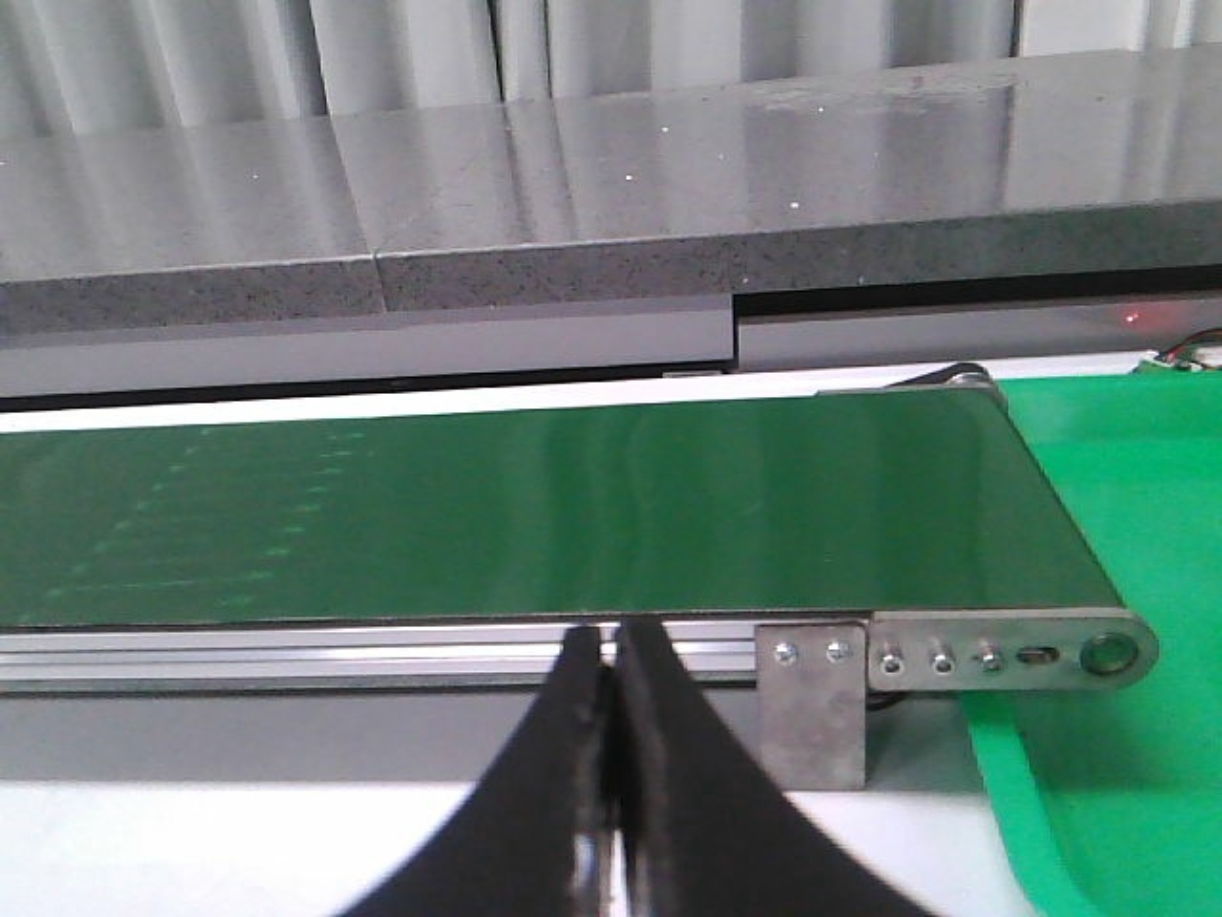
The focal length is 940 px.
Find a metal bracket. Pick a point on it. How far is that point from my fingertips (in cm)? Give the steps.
Where the fingertips would meet: at (628, 694), depth ≈ 11.7 cm
Metal bracket: at (812, 698), depth ≈ 29.9 cm
Ahead = object depth - fingertip depth = 29.9 - 11.7 = 18.2 cm
Right of the fingertips ≈ 6.3 cm
Down from the fingertips ≈ 5.1 cm
Straight-line distance = sqrt(ahead^2 + right^2 + down^2) = sqrt(18.2^2 + 6.3^2 + 5.1^2) = 19.9 cm
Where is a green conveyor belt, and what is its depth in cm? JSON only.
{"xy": [535, 516], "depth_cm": 35.4}
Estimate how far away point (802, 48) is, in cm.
113.4
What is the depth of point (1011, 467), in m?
0.35
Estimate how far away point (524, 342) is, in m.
0.62
